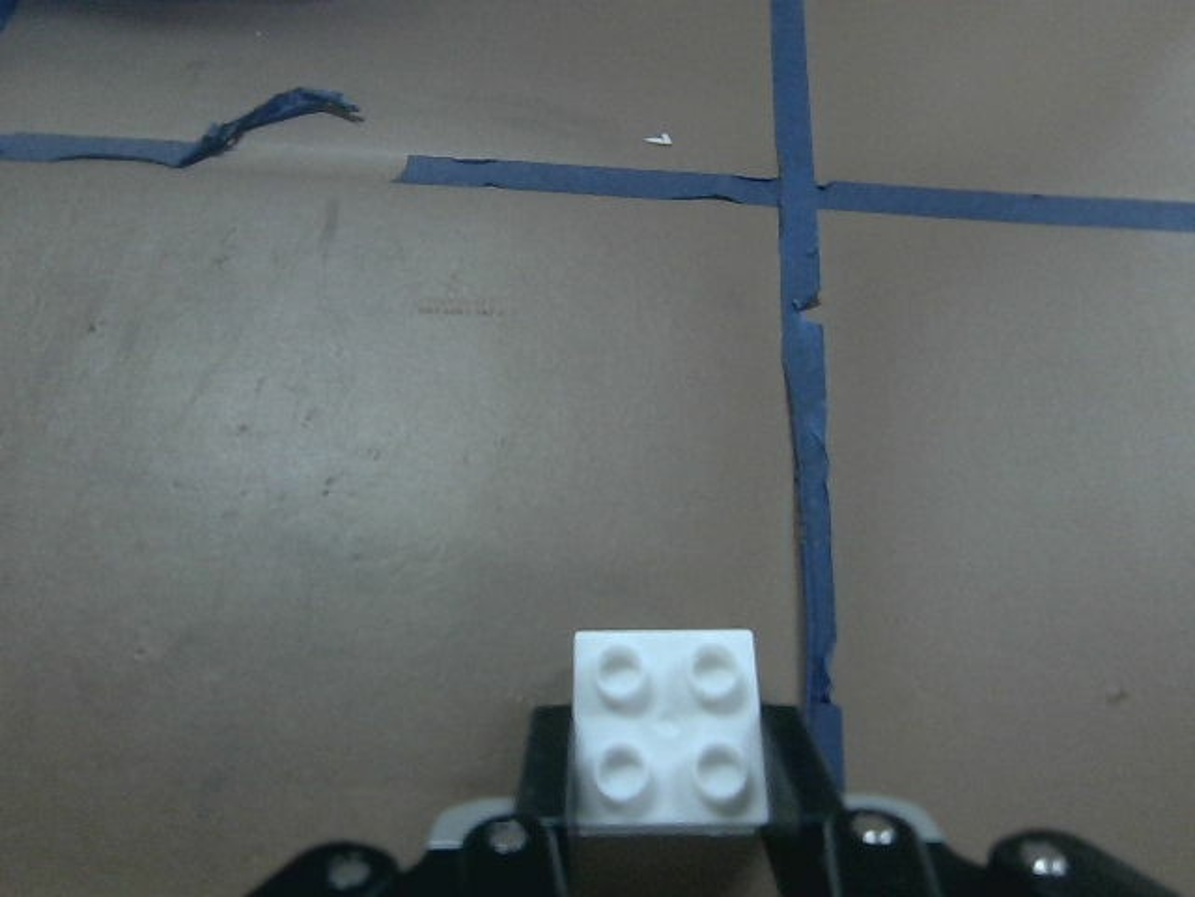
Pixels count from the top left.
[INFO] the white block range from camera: 15 cm
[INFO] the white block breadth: 3 cm
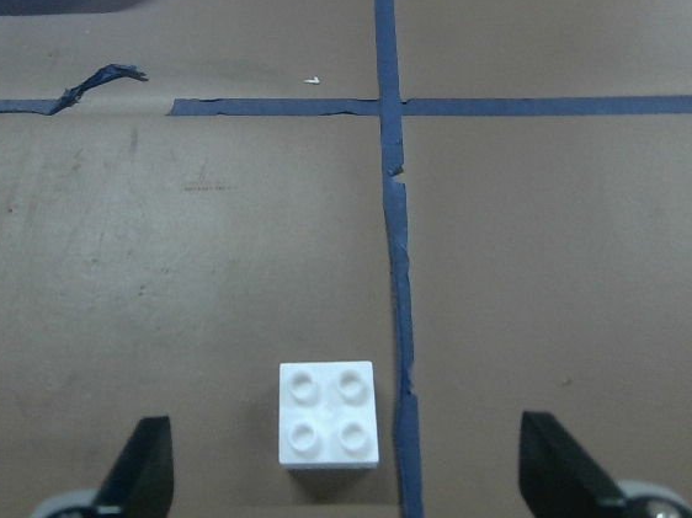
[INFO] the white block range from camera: 19 cm
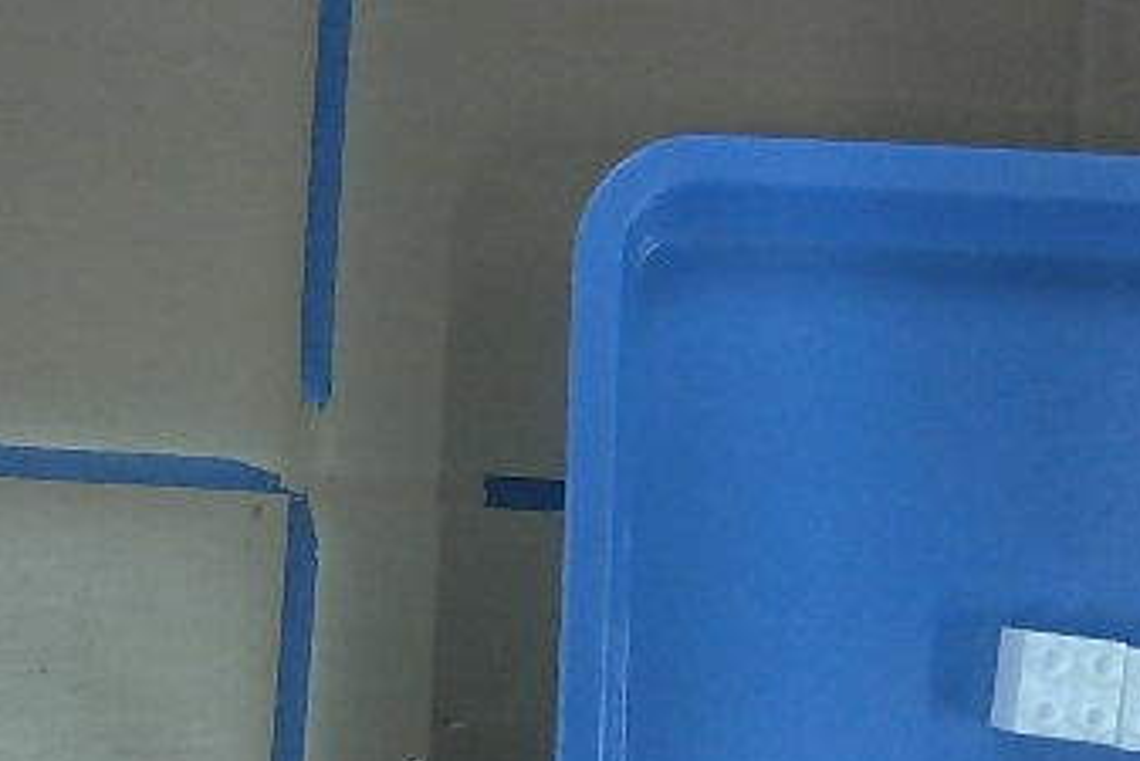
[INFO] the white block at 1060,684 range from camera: 49 cm
